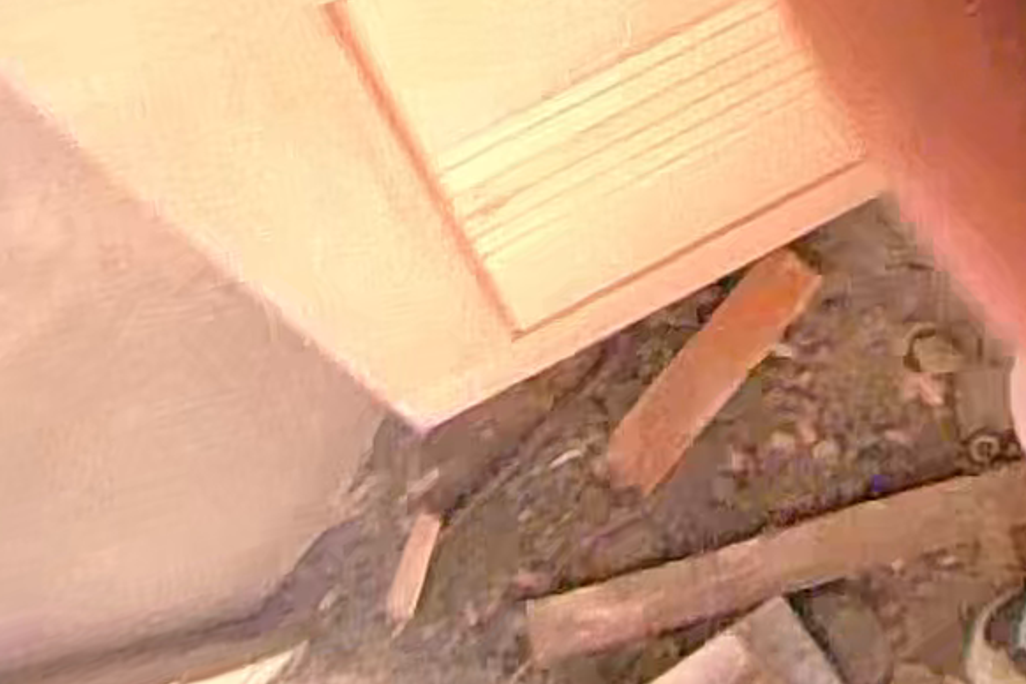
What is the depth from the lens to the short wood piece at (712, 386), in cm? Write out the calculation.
Edges: (804, 256), (613, 485)
True size across the view ≈ 30.3 cm
Apparent size = √((804 - 613)² + (485 - 256)²) = 298 px
Focal length ≈ 1240 px
Distance = focal length · true size / apparent size = 1240 · 30.3 / 298 = 126.1 cm
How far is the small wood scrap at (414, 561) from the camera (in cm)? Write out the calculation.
Edges: (432, 512), (395, 624)
True size across the view ≈ 12.1 cm
Apparent size = √((432 - 395)² + (624 - 512)²) = 118 px
Distance = focal length · true size / apparent size = 1240 · 12.1 / 118 = 127.2 cm
